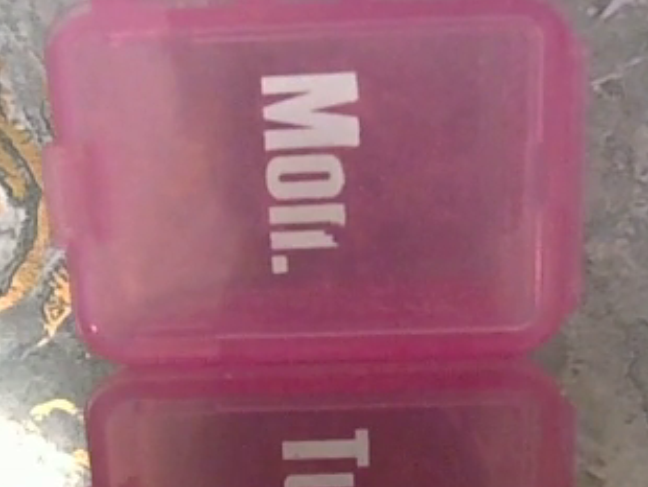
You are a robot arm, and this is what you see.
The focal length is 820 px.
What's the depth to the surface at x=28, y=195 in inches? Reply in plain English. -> By my estimate, the surface at x=28, y=195 is 3.6in from the camera.
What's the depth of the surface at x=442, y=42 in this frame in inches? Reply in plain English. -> The camera is separated from the surface at x=442, y=42 by 2.3in.
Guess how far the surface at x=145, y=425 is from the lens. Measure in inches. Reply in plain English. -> The camera's distance to the surface at x=145, y=425 comes out to 2.5in.
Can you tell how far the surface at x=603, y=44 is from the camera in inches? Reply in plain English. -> The estimated depth of the surface at x=603, y=44 from the camera is 3.3in.
